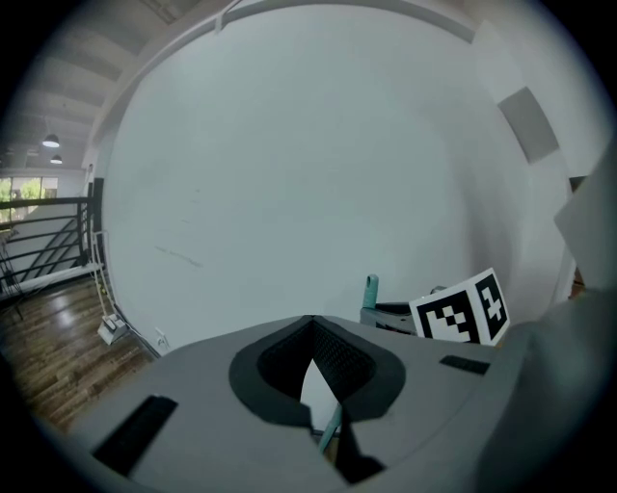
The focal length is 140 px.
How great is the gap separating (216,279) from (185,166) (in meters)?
0.353

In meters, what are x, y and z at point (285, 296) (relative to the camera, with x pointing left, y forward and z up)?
(0.056, 0.328, -0.119)

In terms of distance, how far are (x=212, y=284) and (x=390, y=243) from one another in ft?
1.525

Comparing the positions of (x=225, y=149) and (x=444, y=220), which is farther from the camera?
(x=225, y=149)

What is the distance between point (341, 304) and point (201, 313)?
0.445m

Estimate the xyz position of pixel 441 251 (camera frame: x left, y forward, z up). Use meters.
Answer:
(-0.290, 0.257, -0.014)

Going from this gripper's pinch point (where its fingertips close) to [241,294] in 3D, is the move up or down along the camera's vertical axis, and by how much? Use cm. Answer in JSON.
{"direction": "down", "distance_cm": 7.4}

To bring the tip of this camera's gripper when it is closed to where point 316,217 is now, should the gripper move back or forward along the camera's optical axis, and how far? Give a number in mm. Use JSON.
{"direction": "forward", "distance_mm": 181}

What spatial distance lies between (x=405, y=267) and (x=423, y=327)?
19.2cm

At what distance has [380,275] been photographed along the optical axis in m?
0.287

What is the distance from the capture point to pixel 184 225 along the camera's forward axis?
35.0cm

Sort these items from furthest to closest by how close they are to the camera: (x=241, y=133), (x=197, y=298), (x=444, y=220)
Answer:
(x=197, y=298), (x=241, y=133), (x=444, y=220)

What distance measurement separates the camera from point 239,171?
0.301 m

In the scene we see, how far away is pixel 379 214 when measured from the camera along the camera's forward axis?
10.64 inches

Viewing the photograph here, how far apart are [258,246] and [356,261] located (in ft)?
0.708

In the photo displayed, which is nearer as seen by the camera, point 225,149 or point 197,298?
point 225,149

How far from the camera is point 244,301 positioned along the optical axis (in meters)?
0.351

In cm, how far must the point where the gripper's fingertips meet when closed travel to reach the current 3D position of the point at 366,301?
16.7

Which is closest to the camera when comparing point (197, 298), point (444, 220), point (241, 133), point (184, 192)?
point (444, 220)

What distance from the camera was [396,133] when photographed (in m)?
0.237

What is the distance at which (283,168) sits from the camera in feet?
0.939

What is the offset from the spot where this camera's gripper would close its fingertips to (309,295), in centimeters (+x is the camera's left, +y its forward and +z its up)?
(0.8, 20.8, -5.9)

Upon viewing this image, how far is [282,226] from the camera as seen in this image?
0.305 m

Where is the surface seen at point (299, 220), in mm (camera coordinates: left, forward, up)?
(22, 297, 51)

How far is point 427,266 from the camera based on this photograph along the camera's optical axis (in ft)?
0.876

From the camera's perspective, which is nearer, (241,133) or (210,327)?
(241,133)

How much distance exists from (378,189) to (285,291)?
298 mm
